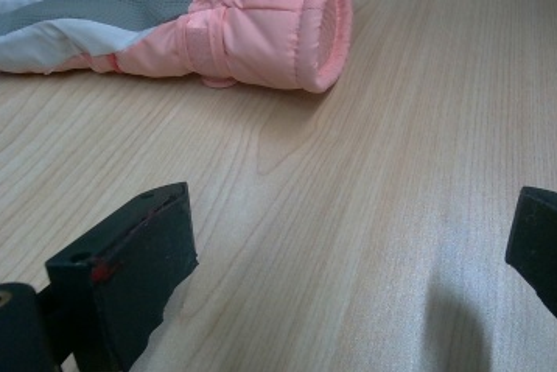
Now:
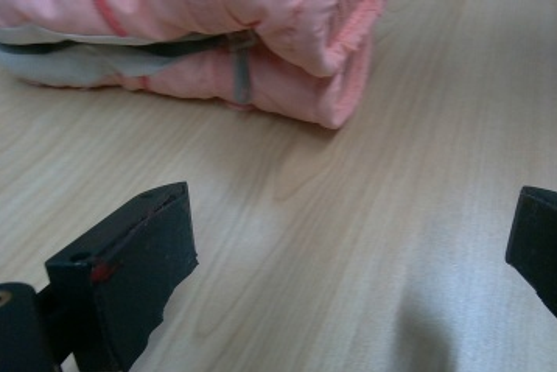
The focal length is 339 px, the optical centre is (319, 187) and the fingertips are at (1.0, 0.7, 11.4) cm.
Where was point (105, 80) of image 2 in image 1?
[70, 61]
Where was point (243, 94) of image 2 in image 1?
[220, 65]
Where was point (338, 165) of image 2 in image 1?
[322, 135]
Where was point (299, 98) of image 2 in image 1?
[281, 64]
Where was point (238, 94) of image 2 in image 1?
[215, 65]
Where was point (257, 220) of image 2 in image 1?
[239, 195]
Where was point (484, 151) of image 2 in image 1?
[473, 111]
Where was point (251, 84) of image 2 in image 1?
[228, 53]
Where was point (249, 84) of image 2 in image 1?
[226, 53]
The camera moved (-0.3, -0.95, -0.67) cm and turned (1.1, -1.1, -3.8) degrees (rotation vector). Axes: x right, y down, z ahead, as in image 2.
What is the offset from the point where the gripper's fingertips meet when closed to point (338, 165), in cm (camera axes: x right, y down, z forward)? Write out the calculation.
Same point in image 1: (322, 135)
Lens distortion: small
Corrected for the turn = (322, 135) rotated by (-1.1, 1.1, 3.8) degrees = (332, 142)
Parallax in y = 142 - 165 = -23 px
Pixels from centre = 142 - 187 = -45 px
Depth = (focal length * move down - pixels from centre * move ahead) / parallax = (339 * (-0.95) - (-45) * (-0.67)) / (-23) = (-322.05 - 30.15) / (-23) = -352.2 / (-23) = 15.3 cm
Right of the camera = (x - centre x) * depth / focal length = (338 - 319) * 15.3 / 339 = 0.9 cm
Down from the camera = (y - centre y) * depth / focal length = (165 - 187) * 15.3 / 339 = -1.0 cm
From the fingertips = (right, down, depth) - fingertips = (0.9, -1.0, 15.3) - (1.0, 0.7, 11.4) = (-0.1, -1.7, 3.9) cm
Between the fingers? no
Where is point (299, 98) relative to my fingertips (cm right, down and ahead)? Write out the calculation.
Same point in image 1: (281, 64)
Lens distortion: small
Corrected for the turn = (281, 64) rotated by (-1.1, 1.1, 3.8) degrees = (296, 70)
Parallax in y = 70 - 98 = -28 px
Pixels from centre = 70 - 187 = -117 px
Depth = (focal length * move down - pixels from centre * move ahead) / parallax = (339 * (-0.95) - (-117) * (-0.67)) / (-28) = (-322.05 - 78.39) / (-28) = -400.44 / (-28) = 14.3 cm
Right of the camera = (x - centre x) * depth / focal length = (299 - 319) * 14.3 / 339 = -0.8 cm
Down from the camera = (y - centre y) * depth / focal length = (98 - 187) * 14.3 / 339 = -3.8 cm
From the fingertips = (right, down, depth) - fingertips = (-0.8, -3.8, 14.3) - (1.0, 0.7, 11.4) = (-1.8, -4.5, 2.9) cm
Between the fingers? no
